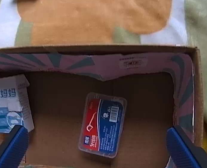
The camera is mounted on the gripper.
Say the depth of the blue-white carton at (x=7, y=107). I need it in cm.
About 23.2 cm.
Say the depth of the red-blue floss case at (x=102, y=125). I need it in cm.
About 21.8 cm.
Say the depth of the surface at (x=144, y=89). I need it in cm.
About 23.2 cm.
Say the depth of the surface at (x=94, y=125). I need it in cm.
About 22.0 cm.
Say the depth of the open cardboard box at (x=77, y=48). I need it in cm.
About 16.2 cm.
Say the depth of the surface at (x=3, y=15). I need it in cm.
About 29.1 cm.
